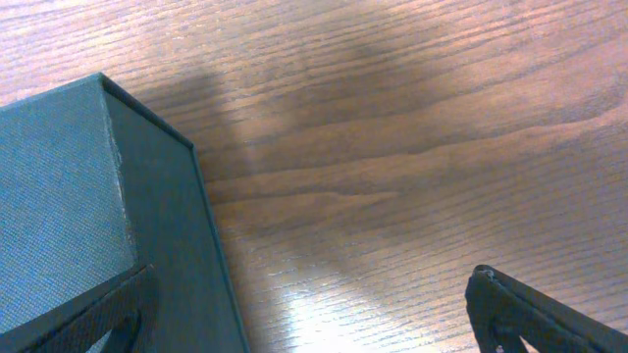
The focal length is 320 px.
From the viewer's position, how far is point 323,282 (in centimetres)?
17.0

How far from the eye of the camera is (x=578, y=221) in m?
0.167

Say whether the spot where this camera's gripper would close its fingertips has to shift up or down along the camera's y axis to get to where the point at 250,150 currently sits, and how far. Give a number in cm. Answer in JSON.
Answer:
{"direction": "up", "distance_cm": 5.0}

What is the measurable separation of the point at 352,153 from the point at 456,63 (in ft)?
0.282

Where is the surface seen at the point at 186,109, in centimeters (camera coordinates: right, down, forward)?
(-7.9, -4.2, 20.1)

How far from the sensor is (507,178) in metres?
0.175

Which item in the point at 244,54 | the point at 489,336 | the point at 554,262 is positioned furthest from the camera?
the point at 244,54

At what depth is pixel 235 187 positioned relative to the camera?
186 mm

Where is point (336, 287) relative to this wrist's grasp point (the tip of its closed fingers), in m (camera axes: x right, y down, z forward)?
(0.013, 0.025, 0.074)

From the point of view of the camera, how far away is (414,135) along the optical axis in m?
0.185

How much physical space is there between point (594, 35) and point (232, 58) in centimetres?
22.3

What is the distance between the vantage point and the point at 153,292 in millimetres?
94

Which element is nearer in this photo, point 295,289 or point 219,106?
point 295,289

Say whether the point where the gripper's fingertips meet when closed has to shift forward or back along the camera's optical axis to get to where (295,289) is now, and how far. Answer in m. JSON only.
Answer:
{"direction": "forward", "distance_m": 0.076}

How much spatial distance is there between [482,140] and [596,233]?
0.074 metres

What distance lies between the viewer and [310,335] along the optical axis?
165 millimetres

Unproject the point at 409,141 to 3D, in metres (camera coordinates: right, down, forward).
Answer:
(0.057, -0.019, 0.185)

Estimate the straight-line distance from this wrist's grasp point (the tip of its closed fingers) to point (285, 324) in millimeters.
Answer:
85

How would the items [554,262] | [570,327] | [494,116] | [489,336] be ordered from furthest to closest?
[494,116] → [554,262] → [489,336] → [570,327]

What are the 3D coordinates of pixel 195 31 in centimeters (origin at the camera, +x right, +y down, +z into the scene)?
(-7.8, -9.7, 21.4)

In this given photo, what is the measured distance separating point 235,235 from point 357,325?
81mm

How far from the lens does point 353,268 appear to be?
0.171 meters

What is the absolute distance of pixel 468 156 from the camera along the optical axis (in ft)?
0.590

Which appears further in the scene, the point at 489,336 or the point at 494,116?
the point at 494,116

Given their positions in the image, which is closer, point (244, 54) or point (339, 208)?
point (339, 208)

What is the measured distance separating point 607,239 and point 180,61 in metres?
0.269

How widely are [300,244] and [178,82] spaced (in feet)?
0.429
